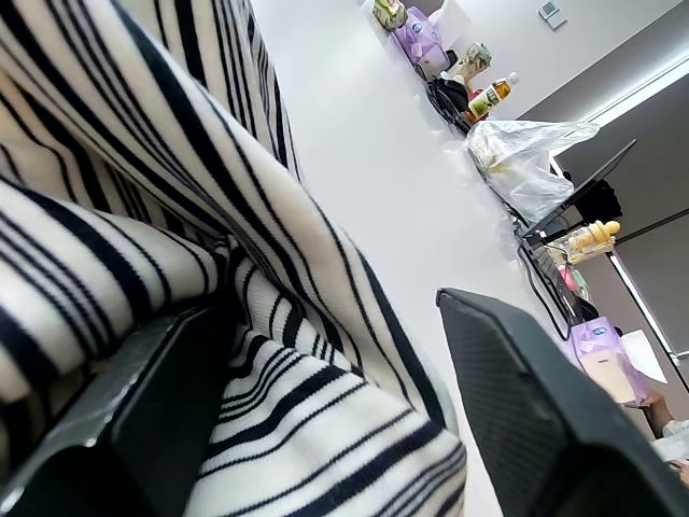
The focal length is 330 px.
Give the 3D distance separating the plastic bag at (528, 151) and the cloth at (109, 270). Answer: 81 cm.
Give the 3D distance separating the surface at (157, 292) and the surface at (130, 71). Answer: 4 cm.
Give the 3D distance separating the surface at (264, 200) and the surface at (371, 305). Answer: 3 cm.
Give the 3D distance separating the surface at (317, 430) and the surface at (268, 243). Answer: 4 cm.
